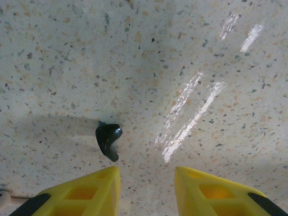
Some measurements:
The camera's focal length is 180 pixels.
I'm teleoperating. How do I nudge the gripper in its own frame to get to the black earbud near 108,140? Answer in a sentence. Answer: Using the gripper's own axes, the move from the fingertips to the black earbud near 108,140 is 24 mm to the left, 7 mm up and 22 mm forward.
